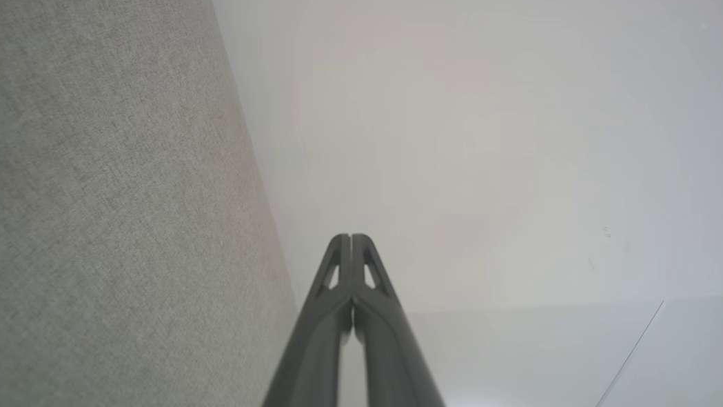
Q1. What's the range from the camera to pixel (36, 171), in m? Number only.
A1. 0.135

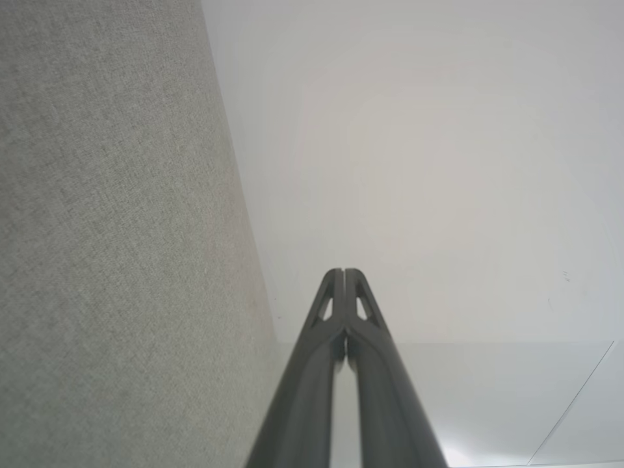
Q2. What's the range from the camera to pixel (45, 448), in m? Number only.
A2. 0.154

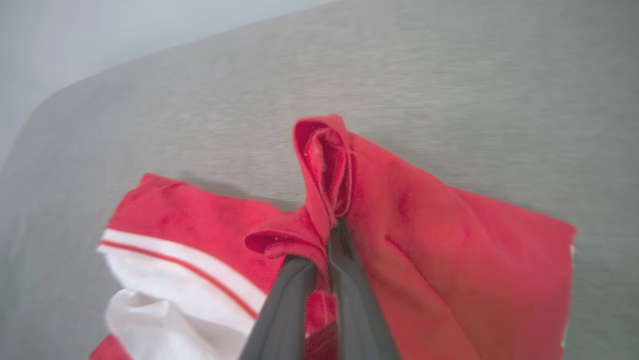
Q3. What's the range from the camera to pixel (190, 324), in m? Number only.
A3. 0.147

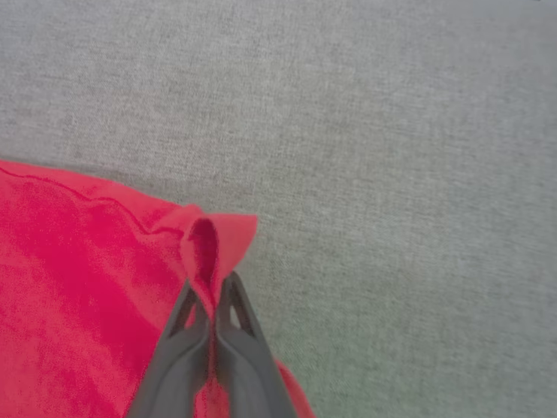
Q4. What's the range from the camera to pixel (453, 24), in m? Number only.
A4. 0.236

